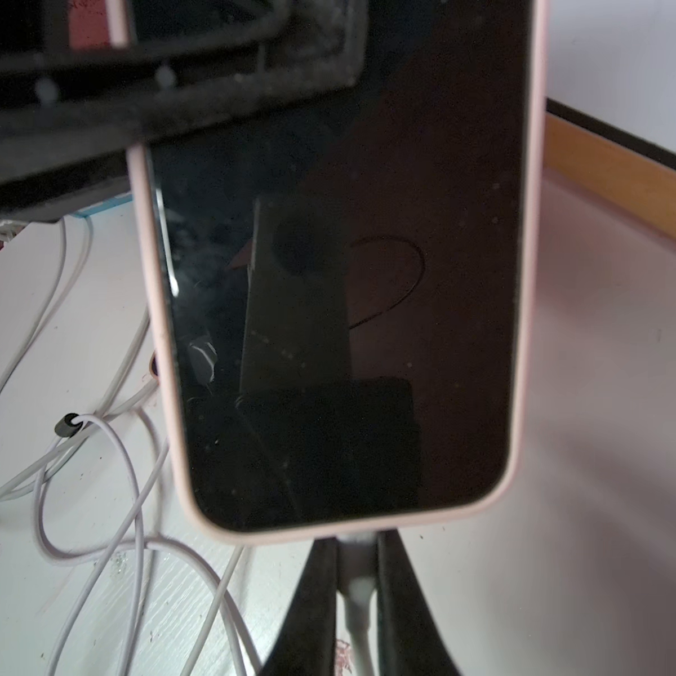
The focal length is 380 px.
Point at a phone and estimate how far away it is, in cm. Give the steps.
Location: (338, 221)
Opposite edges: (145, 271), (534, 271)
Span in the image = 534 - 145 = 389 px
Actual span ≈ 7.5 cm
Distance from the camera = focal length * actual span / span in the image = 380 * 7.5 / 389 = 7.3 cm
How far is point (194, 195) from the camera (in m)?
0.07
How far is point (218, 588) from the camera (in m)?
0.18
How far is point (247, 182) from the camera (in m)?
0.07
